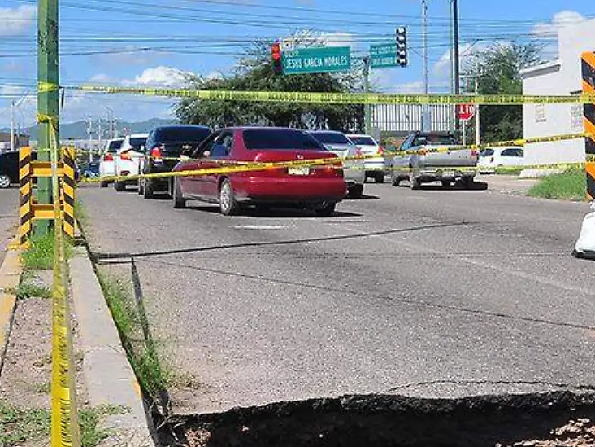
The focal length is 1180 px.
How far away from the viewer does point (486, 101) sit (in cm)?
1231

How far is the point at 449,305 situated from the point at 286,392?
2.93 m

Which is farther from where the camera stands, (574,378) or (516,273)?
(516,273)

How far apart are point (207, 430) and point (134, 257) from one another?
6.34m

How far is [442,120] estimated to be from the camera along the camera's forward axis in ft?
216

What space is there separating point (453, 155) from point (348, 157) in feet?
35.6

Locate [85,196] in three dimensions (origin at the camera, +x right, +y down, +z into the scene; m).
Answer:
(-5.04, -0.64, 28.00)

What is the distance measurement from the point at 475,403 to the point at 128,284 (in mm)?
4280

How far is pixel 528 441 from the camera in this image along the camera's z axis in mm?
5379

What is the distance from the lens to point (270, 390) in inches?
219

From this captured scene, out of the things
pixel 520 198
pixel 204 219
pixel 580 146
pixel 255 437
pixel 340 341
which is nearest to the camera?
pixel 255 437

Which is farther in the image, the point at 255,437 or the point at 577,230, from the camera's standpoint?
the point at 577,230

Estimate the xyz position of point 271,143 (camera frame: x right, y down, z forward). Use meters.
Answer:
(-0.41, -1.22, 17.94)

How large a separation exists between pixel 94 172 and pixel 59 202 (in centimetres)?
3167

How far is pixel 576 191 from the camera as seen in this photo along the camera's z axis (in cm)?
2431

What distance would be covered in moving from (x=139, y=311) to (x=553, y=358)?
9.00 feet

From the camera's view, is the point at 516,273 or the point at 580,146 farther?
the point at 580,146

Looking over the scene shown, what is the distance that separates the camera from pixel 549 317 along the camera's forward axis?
765 centimetres

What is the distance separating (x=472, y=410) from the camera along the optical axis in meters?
5.40

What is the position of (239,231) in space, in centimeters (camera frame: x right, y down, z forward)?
(-74, 10, 1489)

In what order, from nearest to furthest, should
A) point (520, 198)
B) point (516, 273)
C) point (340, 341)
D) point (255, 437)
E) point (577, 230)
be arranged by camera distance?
point (255, 437), point (340, 341), point (516, 273), point (577, 230), point (520, 198)

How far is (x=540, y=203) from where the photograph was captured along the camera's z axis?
75.1ft

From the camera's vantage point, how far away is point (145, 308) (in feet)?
25.7
